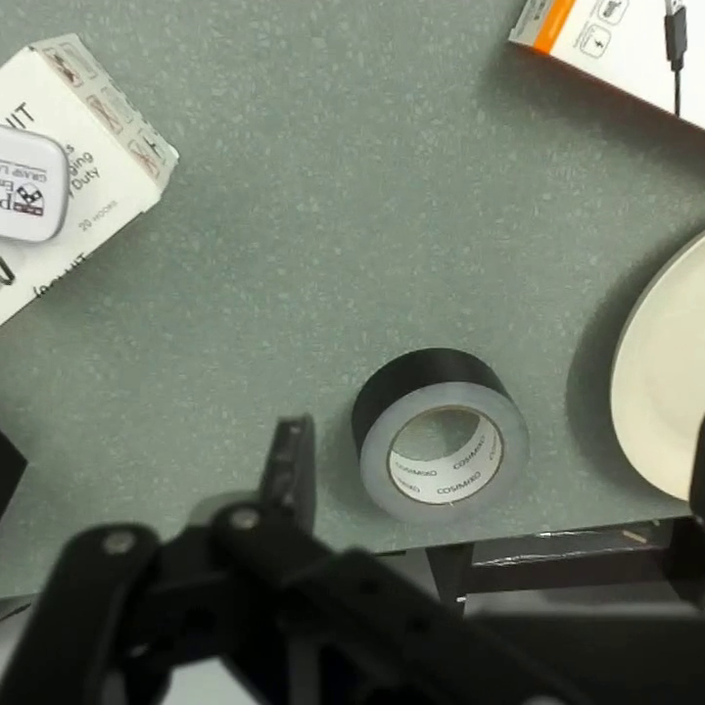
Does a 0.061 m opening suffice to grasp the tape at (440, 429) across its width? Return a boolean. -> false
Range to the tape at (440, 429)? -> about 0.543 m
